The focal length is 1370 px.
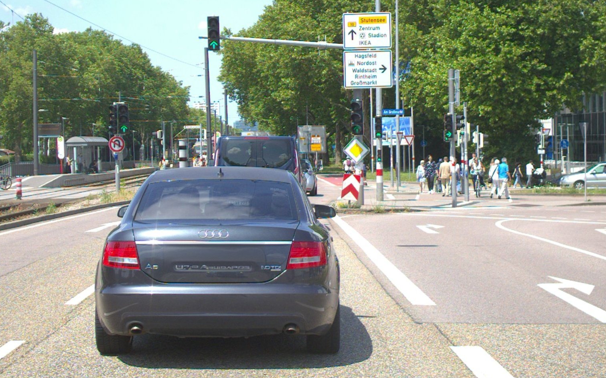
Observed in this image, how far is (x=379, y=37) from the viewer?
44070 mm

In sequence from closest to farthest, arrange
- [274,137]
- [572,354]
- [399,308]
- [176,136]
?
[572,354]
[399,308]
[274,137]
[176,136]

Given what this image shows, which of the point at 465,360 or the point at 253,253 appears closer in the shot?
the point at 253,253

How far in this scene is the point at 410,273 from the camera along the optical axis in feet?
58.3

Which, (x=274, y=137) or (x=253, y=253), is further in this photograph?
(x=274, y=137)

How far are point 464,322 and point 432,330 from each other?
0.68 meters

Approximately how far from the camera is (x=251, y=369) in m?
9.58

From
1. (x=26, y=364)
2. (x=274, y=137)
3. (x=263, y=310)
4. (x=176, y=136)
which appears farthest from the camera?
(x=176, y=136)

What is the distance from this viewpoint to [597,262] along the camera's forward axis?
1983 cm

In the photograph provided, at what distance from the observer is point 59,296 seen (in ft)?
48.6

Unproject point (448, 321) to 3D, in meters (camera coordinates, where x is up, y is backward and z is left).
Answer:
(-1.21, -12.61, -1.33)

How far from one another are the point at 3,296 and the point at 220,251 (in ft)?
20.3

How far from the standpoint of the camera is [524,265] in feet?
63.0

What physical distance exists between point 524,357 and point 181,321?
2826 millimetres

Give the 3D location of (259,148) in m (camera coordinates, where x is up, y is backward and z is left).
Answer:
(0.89, -30.03, 0.97)

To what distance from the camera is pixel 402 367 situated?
9.90 meters

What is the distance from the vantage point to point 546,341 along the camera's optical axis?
11.5 metres

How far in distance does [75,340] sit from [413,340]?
280 centimetres

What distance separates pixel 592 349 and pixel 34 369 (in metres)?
4.34

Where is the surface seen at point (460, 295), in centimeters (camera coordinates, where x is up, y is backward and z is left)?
(-116, -1508, -173)

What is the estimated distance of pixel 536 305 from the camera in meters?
14.1

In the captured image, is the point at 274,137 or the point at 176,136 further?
the point at 176,136

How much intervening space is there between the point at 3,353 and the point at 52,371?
96cm
